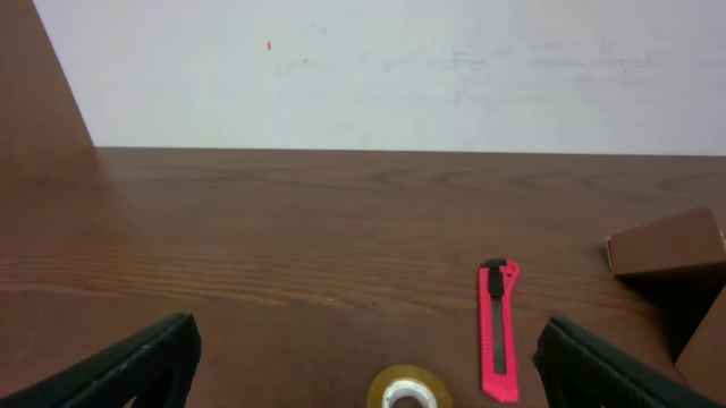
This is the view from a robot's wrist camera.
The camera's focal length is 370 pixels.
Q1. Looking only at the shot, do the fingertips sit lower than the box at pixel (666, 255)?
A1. yes

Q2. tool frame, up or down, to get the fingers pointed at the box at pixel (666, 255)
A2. down

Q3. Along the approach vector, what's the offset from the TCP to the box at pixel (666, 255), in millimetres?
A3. 164 millimetres

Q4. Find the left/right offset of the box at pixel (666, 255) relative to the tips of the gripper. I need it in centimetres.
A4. 23.2 centimetres to the right

